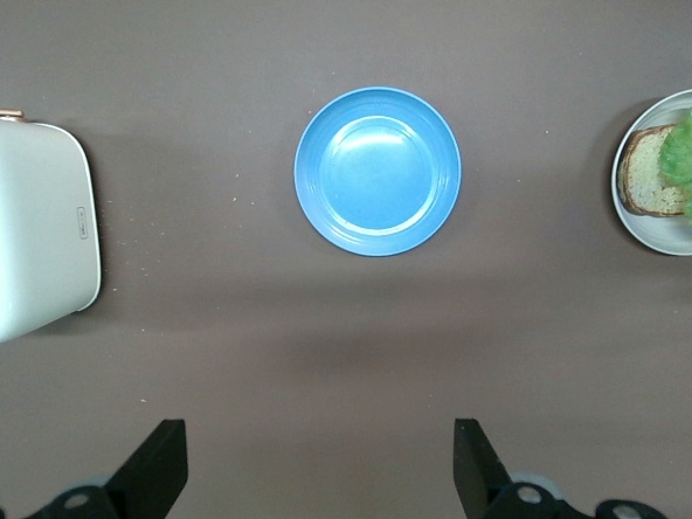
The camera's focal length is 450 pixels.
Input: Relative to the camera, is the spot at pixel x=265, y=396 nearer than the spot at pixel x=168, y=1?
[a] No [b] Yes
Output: a
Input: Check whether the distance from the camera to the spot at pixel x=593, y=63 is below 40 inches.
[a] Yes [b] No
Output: a
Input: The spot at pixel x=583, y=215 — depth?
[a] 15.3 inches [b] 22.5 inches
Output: b
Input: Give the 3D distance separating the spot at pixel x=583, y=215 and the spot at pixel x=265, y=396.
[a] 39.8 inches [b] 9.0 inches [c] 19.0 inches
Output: c
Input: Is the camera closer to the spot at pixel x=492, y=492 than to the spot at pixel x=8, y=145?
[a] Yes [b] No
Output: a
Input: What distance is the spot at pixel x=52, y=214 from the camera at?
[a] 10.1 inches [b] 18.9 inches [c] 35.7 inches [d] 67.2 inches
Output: b
